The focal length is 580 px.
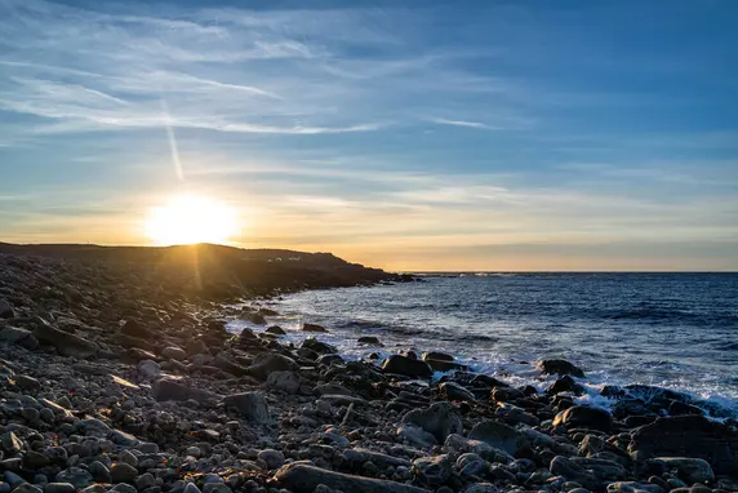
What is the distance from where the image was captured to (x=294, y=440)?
7083mm

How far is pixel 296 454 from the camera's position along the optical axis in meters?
6.32

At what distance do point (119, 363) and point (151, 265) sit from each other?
182 ft

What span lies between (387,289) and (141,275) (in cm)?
3062

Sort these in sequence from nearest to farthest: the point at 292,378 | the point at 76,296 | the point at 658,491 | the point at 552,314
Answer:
the point at 658,491
the point at 292,378
the point at 76,296
the point at 552,314

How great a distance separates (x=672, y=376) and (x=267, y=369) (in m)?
10.8

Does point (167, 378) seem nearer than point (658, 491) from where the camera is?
No

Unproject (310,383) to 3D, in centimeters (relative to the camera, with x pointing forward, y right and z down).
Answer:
(1168, -119, 279)

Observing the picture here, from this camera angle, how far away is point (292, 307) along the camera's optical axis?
3798cm

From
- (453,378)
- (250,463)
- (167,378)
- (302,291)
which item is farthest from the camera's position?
(302,291)

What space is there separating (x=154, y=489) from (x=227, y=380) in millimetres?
6272

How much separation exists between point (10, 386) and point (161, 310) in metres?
17.7

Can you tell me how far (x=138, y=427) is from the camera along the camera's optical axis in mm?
6187

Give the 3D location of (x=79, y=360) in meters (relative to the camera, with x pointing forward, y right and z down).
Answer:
(9.32, -4.68, 1.85)

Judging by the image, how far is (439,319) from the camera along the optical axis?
3071 centimetres

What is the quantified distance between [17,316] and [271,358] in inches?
199

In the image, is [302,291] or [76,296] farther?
[302,291]

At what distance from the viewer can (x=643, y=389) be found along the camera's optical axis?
13.6m

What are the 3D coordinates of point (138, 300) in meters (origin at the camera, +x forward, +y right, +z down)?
(26.27, -10.48, 2.45)

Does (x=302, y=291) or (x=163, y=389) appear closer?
(x=163, y=389)

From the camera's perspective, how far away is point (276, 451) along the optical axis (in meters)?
6.22

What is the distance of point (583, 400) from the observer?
12996 mm

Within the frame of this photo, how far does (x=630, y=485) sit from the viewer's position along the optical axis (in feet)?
22.2
